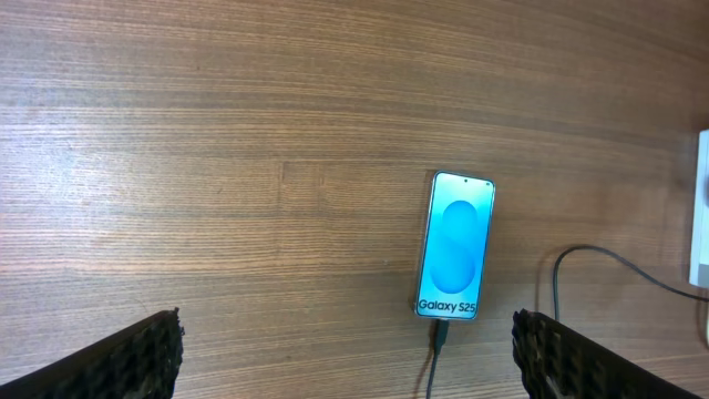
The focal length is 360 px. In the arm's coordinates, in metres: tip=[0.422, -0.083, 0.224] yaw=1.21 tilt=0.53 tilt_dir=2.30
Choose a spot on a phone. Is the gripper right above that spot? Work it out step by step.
Phone: pixel (451, 267)
Where the gripper would land: (285, 238)
Offset right in the picture ~ 0.165 m
Offset up in the picture ~ -0.032 m
Picture right, in the arm's axes = (cos(yaw), sin(yaw)) = (cos(1.21), sin(1.21)) = (0.353, 0.936)
Picture up, in the arm's axes = (-sin(yaw), cos(yaw)) = (-0.936, 0.353)
Move = offset right * picture right + offset up * picture up = 0.165 * (0.353, 0.936) + (-0.032) * (-0.936, 0.353) = (0.088, 0.143) m
Target = tip + move = (0.422, -0.083) + (0.088, 0.143) = (0.510, 0.060) m
Length of the move = sqrt(0.088**2 + 0.143**2) = 0.168 m
Lined up (within 0.02 m)? 0.168 >= 0.02, so no
